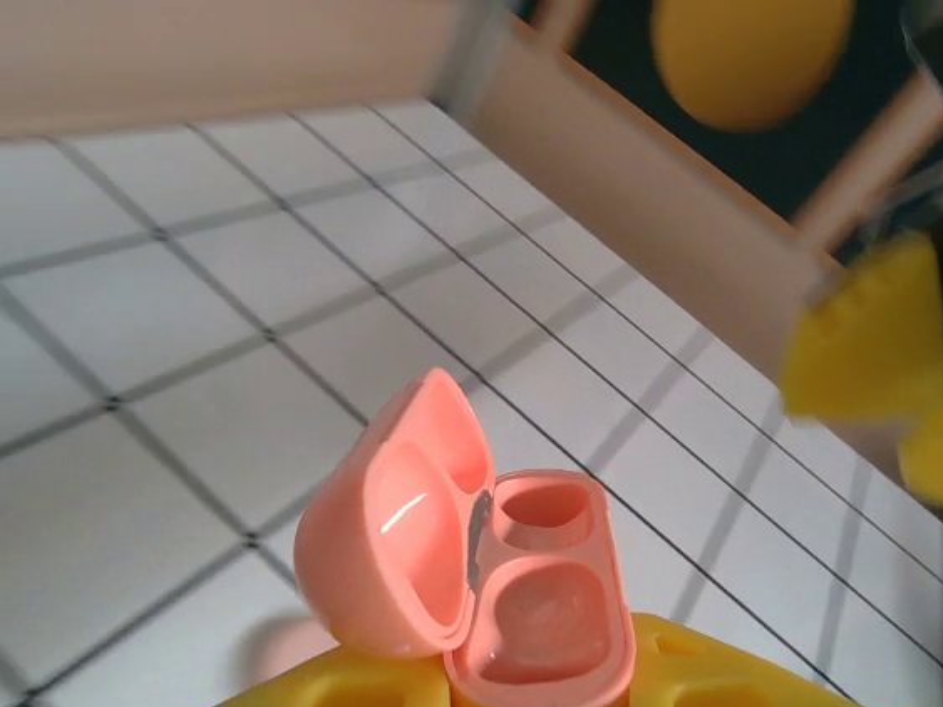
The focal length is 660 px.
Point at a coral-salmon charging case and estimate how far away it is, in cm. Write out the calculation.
Pixel: (426, 557)
Edges: (338, 468), (630, 680)
Size in the image = √((630 - 338)² + (680 - 468)²) = 361 px
True size ≈ 3.9 cm
Distance from the camera = focal length × true size / size in the image = 660 × 3.9 / 361 = 7.1 cm
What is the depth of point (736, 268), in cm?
71.4
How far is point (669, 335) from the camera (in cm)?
63.1
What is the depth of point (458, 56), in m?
0.744
